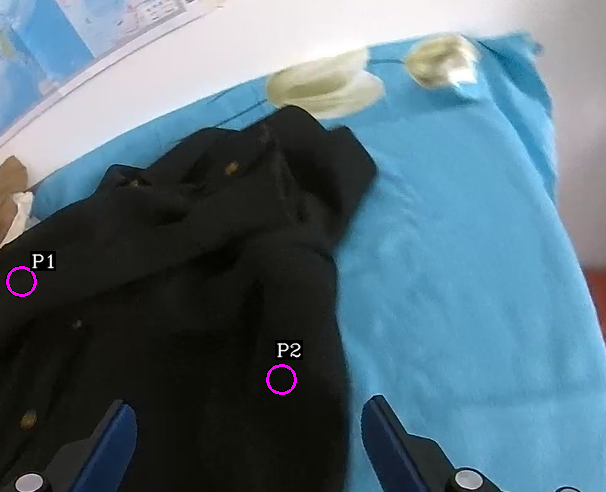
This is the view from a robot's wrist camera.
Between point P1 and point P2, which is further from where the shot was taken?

point P1

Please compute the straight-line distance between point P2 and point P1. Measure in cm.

24.0

